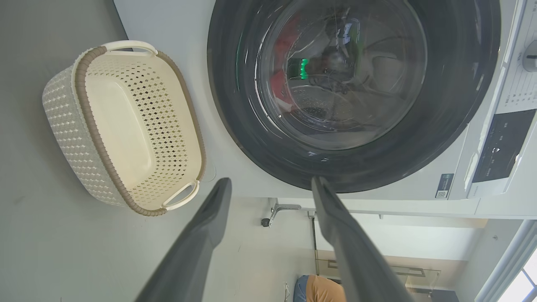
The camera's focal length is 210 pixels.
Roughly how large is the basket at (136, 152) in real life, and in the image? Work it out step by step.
Physical size ≈ 27.2 cm
Edges: (95, 48), (161, 214)
Apparent size = √((161 − 95)² + (214 − 48)²) = 179 px
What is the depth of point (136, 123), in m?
0.455
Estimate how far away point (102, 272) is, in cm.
40.7
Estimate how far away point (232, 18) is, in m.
0.334
